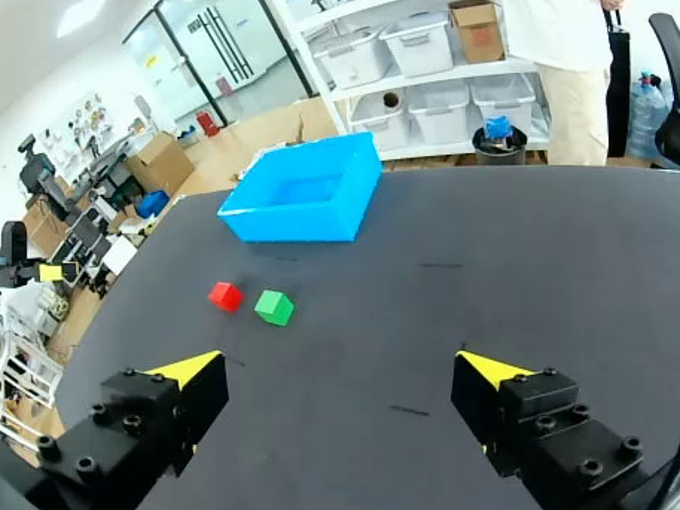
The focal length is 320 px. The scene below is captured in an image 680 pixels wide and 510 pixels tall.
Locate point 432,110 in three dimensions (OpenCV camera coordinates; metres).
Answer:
(0.433, -0.685, 1.338)

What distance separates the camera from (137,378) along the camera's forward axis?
0.253ft

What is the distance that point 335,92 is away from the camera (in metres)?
1.427

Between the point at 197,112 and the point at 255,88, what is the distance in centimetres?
113.6

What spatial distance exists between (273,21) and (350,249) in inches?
138.88

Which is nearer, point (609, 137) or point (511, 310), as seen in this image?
point (511, 310)

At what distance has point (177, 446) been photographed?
7.3 cm

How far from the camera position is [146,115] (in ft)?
11.923

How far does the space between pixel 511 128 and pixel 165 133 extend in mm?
3475

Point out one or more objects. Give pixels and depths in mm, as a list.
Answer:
- dark desk (566, 287): 249 mm
- red cube (225, 296): 411 mm
- blue box (295, 217): 415 mm

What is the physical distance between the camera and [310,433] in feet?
0.875

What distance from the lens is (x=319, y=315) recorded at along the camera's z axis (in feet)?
1.178

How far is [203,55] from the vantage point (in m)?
3.224

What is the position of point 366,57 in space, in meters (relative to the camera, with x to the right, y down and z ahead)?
(0.112, -0.888, 1.210)

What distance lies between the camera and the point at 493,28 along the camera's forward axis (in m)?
0.909

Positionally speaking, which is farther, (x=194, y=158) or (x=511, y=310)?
(x=194, y=158)

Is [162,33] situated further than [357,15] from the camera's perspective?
Yes

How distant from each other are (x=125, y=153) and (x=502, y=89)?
3807 millimetres
